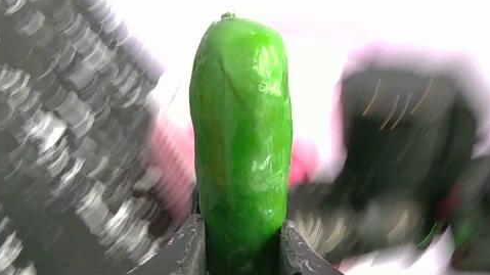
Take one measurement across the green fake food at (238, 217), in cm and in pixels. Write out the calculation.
Real size ≈ 2.6 cm
Opposite edges: (204, 220), (285, 214)
Apparent size = √((285 - 204)² + (220 - 214)²) = 81 px
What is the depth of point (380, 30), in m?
0.570
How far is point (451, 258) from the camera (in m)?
0.224
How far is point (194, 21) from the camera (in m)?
0.702
